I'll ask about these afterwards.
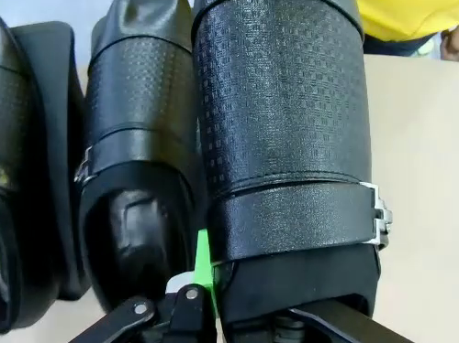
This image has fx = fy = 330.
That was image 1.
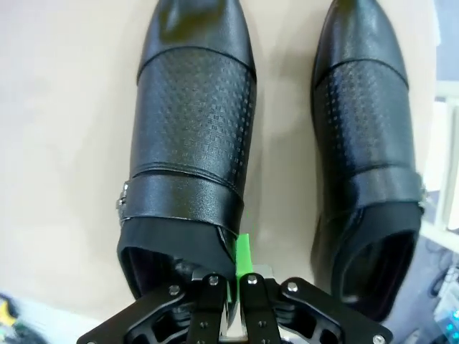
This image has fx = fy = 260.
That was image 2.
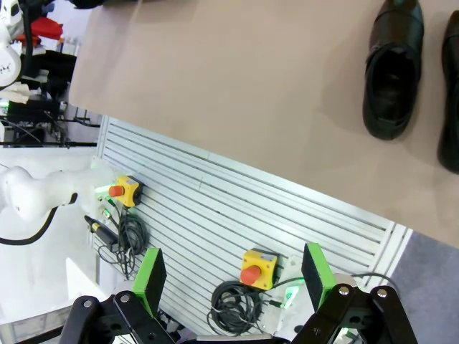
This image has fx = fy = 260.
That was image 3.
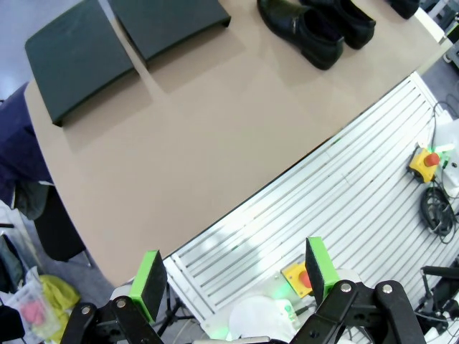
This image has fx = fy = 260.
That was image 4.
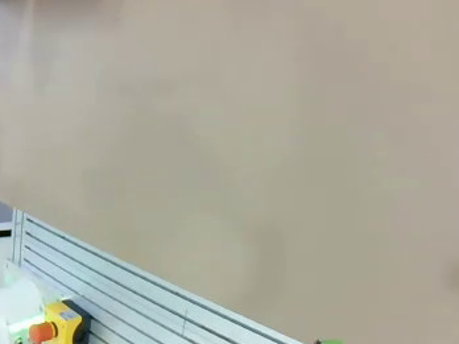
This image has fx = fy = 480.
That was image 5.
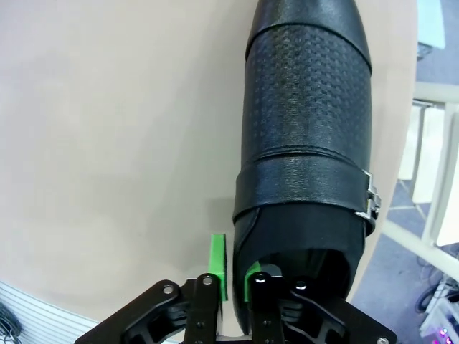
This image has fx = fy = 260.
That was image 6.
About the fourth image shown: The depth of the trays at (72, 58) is 0.45m.
